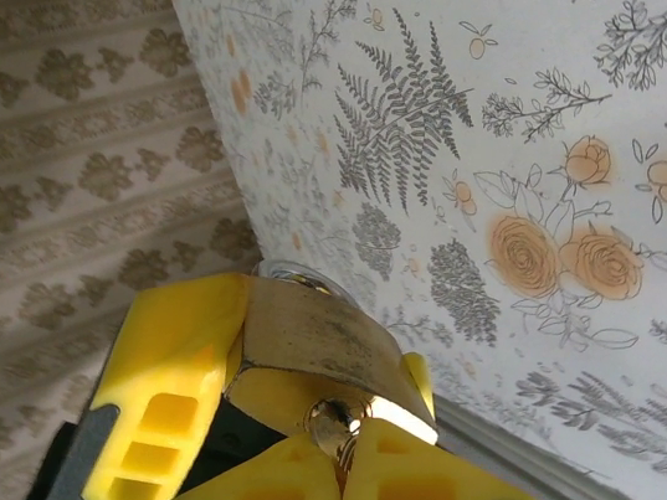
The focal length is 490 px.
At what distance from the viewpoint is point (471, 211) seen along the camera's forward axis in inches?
9.38

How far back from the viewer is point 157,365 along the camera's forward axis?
10.1cm

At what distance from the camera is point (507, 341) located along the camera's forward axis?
0.25m

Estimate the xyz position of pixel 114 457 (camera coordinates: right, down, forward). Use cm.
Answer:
(-4.8, 4.6, 10.5)

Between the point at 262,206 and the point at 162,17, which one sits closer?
the point at 262,206

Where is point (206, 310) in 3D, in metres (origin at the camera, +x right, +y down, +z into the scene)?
(-0.028, 0.014, 0.107)

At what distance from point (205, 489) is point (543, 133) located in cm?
17.0

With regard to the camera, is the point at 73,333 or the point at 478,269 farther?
the point at 73,333

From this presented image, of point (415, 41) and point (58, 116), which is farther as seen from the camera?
point (58, 116)

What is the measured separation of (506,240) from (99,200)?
0.61 metres

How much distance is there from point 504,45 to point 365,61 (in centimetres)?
10.5

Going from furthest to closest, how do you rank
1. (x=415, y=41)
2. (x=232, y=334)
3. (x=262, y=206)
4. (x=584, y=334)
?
(x=262, y=206) > (x=415, y=41) > (x=584, y=334) > (x=232, y=334)

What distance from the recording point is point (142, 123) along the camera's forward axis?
0.69m

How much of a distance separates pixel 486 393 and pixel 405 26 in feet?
0.68

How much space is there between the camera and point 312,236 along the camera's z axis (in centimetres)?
46.4

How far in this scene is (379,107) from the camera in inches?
10.98

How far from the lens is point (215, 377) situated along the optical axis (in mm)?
104

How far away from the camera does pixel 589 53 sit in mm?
156

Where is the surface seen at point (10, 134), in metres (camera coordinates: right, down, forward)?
(-0.423, -0.151, 0.635)

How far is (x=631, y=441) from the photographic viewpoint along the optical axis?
0.20 m

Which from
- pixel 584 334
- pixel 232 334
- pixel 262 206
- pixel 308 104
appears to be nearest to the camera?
pixel 232 334

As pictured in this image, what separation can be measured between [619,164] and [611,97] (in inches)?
0.86

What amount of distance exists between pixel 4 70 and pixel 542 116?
69.7 cm
